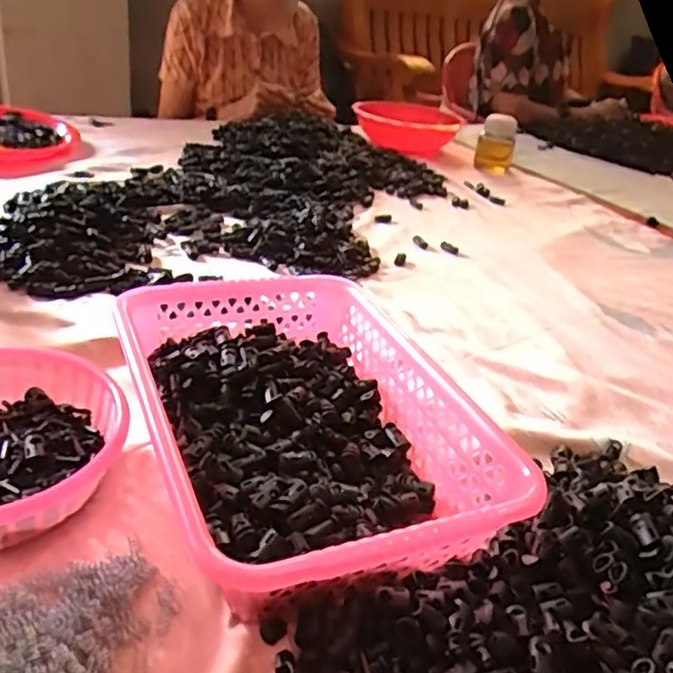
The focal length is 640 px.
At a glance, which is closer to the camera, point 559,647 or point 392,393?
point 559,647

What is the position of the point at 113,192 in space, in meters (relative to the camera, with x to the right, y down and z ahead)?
(-0.295, -0.190, 0.843)

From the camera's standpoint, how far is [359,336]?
0.567m

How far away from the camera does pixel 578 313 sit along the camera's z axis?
30.23 inches

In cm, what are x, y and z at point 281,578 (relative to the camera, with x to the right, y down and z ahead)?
(-2.6, 11.3, 29.6)

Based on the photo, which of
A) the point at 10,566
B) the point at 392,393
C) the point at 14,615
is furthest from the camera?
the point at 392,393

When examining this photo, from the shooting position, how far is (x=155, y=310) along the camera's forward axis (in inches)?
20.80

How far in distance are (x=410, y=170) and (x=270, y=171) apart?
281 mm

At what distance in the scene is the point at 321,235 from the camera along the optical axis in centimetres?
80.7

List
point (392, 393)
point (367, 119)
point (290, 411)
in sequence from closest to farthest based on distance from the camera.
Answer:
point (290, 411), point (392, 393), point (367, 119)

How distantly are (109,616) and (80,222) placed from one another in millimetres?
503

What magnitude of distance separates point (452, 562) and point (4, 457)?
300 millimetres

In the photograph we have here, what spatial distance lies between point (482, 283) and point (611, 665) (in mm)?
535

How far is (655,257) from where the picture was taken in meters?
0.998

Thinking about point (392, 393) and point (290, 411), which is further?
point (392, 393)

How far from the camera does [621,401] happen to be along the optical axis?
2.000ft

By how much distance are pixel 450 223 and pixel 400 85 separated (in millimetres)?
1732

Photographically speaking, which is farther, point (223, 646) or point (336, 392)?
point (336, 392)

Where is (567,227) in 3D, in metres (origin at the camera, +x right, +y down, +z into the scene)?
(0.388, -0.183, 1.069)

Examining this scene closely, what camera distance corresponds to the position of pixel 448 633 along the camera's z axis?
1.142ft

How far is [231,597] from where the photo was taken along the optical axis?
0.355 metres

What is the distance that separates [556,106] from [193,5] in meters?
1.094

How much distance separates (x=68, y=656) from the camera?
31.5cm
